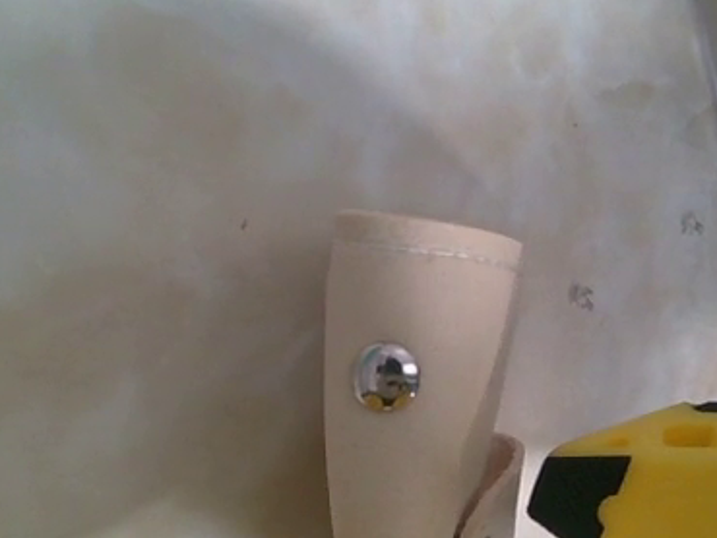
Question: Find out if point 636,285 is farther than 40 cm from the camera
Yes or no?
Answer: No

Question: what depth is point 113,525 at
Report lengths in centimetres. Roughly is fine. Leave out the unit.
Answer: 10

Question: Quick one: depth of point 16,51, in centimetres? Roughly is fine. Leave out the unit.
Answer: 9

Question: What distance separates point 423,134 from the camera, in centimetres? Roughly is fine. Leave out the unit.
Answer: 13

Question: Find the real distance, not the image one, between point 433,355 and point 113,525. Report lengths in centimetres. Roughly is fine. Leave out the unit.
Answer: 5

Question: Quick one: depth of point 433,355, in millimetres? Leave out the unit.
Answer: 81

